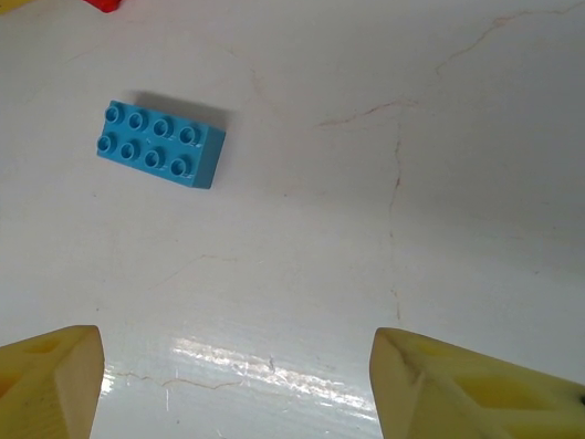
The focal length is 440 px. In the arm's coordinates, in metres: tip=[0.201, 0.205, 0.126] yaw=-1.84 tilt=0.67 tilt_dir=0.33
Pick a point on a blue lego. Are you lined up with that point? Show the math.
Blue lego: at (160, 143)
Where the gripper would land, going straight down: (339, 284)
Error right in the image: about -0.085 m
Error up in the image: about 0.068 m
Image right, in the arm's axes = (cos(yaw), sin(yaw)) = (cos(-1.84), sin(-1.84)) = (-0.266, -0.964)
Image up, in the arm's axes = (-sin(yaw), cos(yaw)) = (0.964, -0.266)
Move = error right * image right + error up * image up = -0.085 * (-0.266, -0.964) + 0.068 * (0.964, -0.266) = (0.088, 0.064) m
Goal = tip + move = (0.201, 0.205) + (0.088, 0.064) = (0.289, 0.269) m
Distance to move = sqrt(0.088^2 + 0.064^2) = 0.109 m
Lined up (within 0.02 m)? 0.109 >= 0.02, so no
